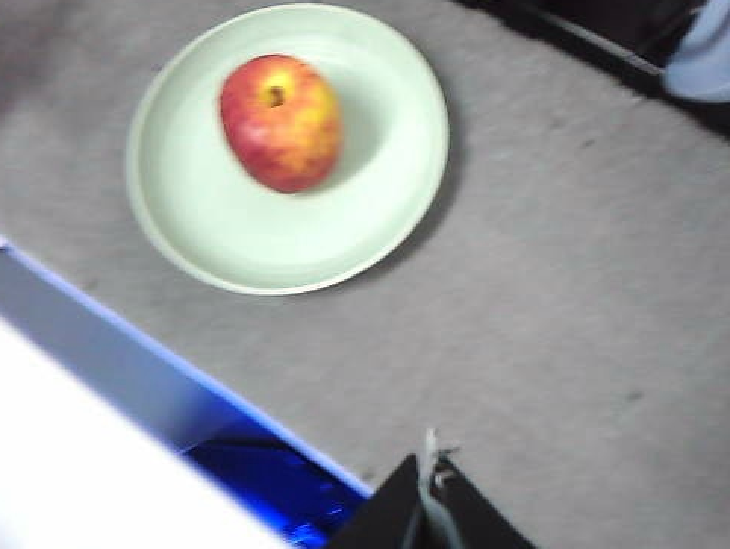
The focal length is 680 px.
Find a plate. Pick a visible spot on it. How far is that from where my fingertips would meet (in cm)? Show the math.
Where the fingertips would meet: at (427, 472), depth ≈ 13.4 cm
Plate: at (288, 244), depth ≈ 43.0 cm
Forward = object depth - fingertip depth = 43.0 - 13.4 = 29.6 cm
Right of the fingertips ≈ -8.8 cm
Down from the fingertips ≈ -8.6 cm
Distance = √(forward² + right² + down²) = √(29.6² + (-8.8)² + (-8.6)²) = 32.1 cm
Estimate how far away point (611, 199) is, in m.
0.430
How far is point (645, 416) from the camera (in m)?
0.397
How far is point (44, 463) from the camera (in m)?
0.404
